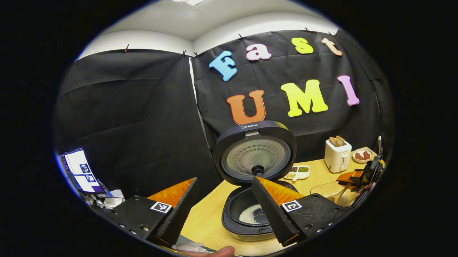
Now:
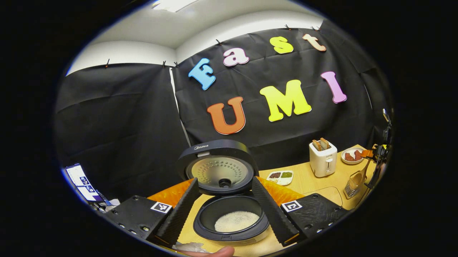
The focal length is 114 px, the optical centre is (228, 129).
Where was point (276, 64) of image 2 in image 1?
[297, 63]
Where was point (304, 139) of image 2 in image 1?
[320, 136]
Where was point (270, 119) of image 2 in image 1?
[289, 114]
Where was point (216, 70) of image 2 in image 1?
[238, 63]
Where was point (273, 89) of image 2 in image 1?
[294, 86]
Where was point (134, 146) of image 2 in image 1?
[147, 132]
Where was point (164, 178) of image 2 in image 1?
[175, 168]
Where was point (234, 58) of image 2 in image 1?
[256, 53]
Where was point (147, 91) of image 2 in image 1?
[166, 77]
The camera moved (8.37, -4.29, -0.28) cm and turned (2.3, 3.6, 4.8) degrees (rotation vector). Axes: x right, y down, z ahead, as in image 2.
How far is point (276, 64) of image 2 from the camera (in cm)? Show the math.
In image 1: (297, 63)
Lens distortion: too large to triangulate
Depth by eye ≈ 67.3 cm
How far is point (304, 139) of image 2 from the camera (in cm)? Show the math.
In image 1: (320, 136)
Lens distortion: too large to triangulate
Depth by eye ≈ 62.6 cm
